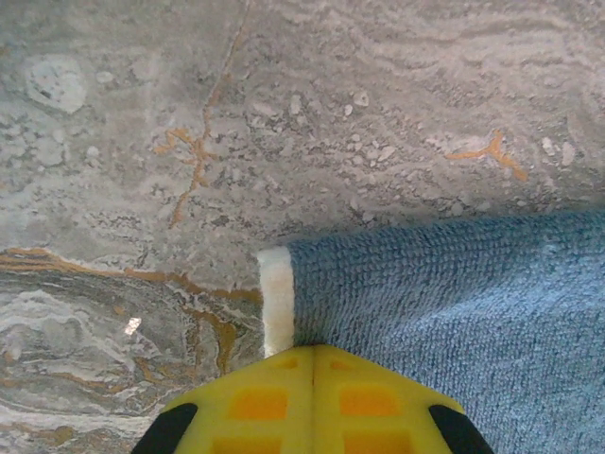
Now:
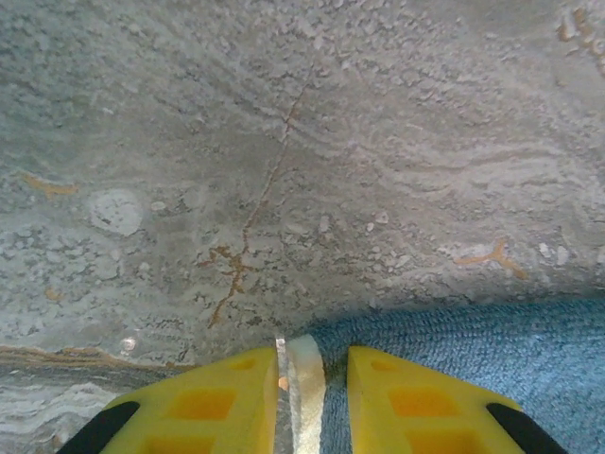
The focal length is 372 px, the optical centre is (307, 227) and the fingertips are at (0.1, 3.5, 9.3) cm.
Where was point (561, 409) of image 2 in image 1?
[565, 332]
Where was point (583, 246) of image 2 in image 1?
[592, 143]
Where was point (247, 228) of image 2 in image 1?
[207, 107]
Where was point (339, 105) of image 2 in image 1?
out of view
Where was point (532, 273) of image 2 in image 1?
[534, 174]
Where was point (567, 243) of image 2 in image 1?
[574, 139]
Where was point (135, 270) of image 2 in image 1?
[82, 155]
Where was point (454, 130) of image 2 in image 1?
out of view
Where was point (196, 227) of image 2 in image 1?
[149, 104]
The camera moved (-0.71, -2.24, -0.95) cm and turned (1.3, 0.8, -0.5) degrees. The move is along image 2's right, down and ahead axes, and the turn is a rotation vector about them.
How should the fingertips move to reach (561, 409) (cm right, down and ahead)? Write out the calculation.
Match in image 1: (565, 332)
Lens distortion: small
Corrected for the turn = (565, 332) rotated by (-1.3, -0.8, 0.5) degrees = (558, 342)
Disparity in y = 342 - 409 = -67 px
Pixels from centre = 342 - 227 = 115 px
Depth = (focal length * move down - pixels from centre * move ahead) / disparity = (372 * (-2.24) - 115 * (-0.95)) / (-67) = (-833.28 - (-109.25)) / (-67) = -724.03 / (-67) = 10.8 cm
Right of the camera = (x - centre x) * depth / focal length = (561 - 307) * 10.8 / 372 = 7.4 cm
Down from the camera = (y - centre y) * depth / focal length = (409 - 227) * 10.8 / 372 = 5.3 cm
From the fingertips = (right, down, depth) - fingertips = (7.4, 5.3, 10.8) - (0.1, 3.5, 9.3) = (7.3, 1.8, 1.5) cm
Between the fingers? no
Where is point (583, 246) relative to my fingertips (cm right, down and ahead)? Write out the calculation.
Match in image 1: (592, 143)
Lens distortion: small
Corrected for the turn = (592, 143) rotated by (-1.3, -0.8, 0.5) degrees = (583, 155)
Disparity in y = 155 - 246 = -91 px
Pixels from centre = 155 - 227 = -72 px
Depth = (focal length * move down - pixels from centre * move ahead) / disparity = (372 * (-2.24) - (-72) * (-0.95)) / (-91) = (-833.28 - 68.4) / (-91) = -901.68 / (-91) = 9.9 cm
Right of the camera ~ 7.5 cm
Down from the camera ~ 0.5 cm
From the fingertips = (right, down, depth) - fingertips = (7.5, 0.5, 9.9) - (0.1, 3.5, 9.3) = (7.4, -3.0, 0.6) cm
Between the fingers? no
